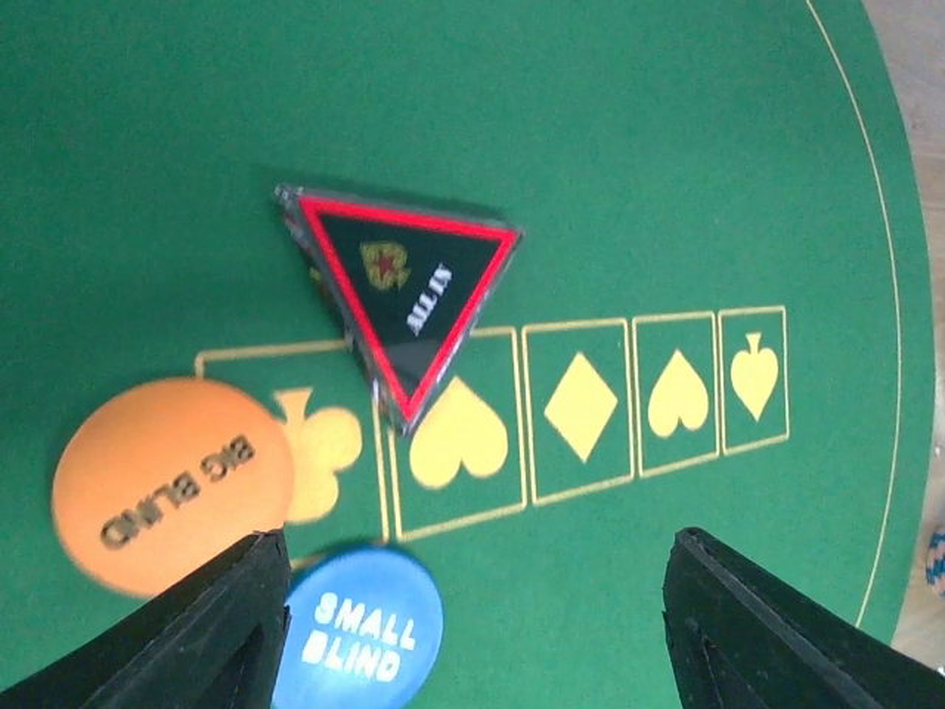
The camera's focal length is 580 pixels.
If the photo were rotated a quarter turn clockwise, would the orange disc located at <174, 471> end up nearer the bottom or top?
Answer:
Top
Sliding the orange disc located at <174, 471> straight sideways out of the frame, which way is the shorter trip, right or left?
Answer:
Left
